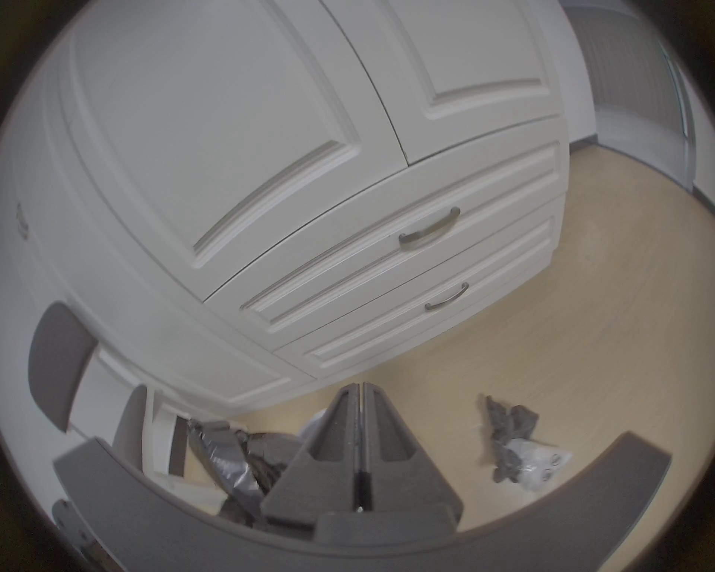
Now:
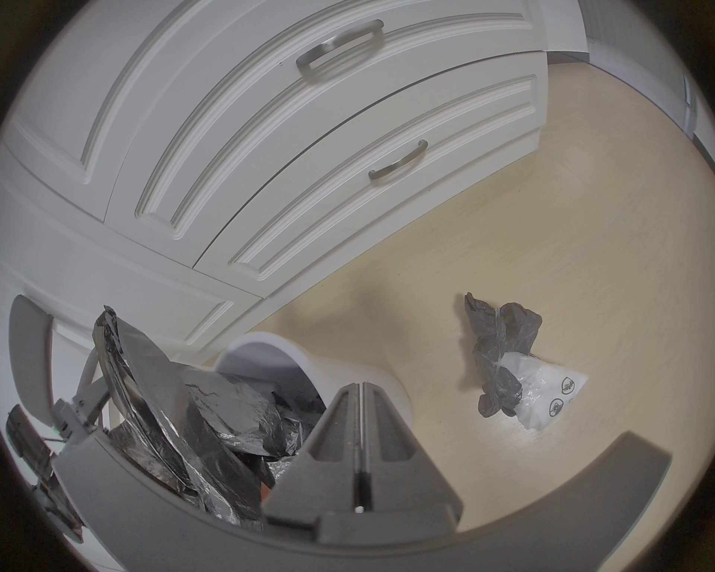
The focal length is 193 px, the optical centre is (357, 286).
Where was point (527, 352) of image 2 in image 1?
[528, 438]
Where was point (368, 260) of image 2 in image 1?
[410, 359]
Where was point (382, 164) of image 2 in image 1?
[436, 300]
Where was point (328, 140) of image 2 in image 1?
[405, 286]
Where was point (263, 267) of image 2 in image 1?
[328, 359]
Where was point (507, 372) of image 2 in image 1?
[512, 452]
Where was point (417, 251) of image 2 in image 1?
[450, 357]
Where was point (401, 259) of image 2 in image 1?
[437, 362]
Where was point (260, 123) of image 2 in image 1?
[364, 273]
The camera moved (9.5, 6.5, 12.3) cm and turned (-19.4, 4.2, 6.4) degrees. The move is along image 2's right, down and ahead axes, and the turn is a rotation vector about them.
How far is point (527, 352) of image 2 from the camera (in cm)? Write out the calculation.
Same point in image 1: (528, 438)
Lens distortion: too large to triangulate
Depth ≈ 20.0 cm
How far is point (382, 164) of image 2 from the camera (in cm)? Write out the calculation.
Same point in image 1: (436, 300)
Lens distortion: too large to triangulate
Depth ≈ 27.0 cm
